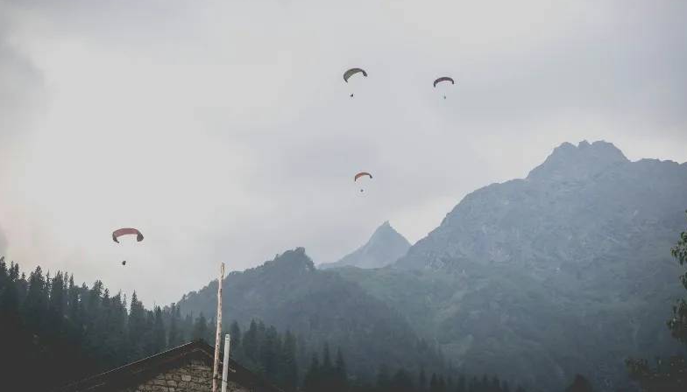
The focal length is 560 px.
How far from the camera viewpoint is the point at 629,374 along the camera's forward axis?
24.5 m

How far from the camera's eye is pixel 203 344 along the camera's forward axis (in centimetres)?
2145

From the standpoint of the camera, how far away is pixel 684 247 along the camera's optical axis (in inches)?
916

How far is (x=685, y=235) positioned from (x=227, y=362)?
1916 cm

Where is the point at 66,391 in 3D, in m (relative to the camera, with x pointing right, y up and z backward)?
(-9.45, -6.67, -19.14)

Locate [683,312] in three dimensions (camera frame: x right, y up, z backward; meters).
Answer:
(13.83, -4.75, -22.43)

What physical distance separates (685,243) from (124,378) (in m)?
23.4

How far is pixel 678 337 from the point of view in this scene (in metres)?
22.9

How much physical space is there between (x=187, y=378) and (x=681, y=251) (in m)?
20.9

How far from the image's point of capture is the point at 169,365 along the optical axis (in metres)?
21.0

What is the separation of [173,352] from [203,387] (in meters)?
1.75

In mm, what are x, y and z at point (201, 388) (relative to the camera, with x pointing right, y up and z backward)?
(-5347, -7293, -21133)

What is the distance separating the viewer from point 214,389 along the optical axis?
18248 mm

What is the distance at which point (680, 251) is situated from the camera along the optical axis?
23.5 m

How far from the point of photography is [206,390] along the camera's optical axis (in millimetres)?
21116

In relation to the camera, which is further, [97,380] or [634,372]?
[634,372]

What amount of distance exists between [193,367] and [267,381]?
2961mm

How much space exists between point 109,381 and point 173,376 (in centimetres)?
224

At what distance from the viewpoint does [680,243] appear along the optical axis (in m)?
23.5
